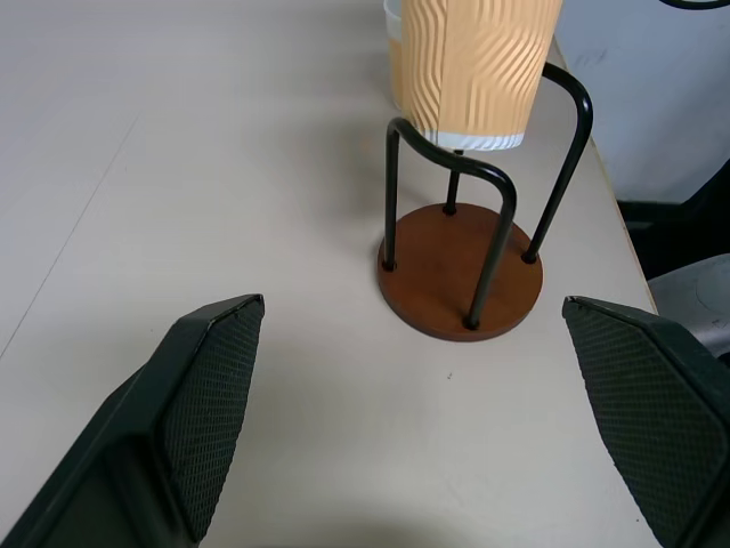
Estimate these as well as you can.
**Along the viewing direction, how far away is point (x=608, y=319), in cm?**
8.6

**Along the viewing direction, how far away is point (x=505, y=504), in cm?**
21.6

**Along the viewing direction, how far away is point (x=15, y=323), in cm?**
28.0

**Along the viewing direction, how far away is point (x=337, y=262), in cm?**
29.5

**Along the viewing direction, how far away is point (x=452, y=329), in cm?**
25.6

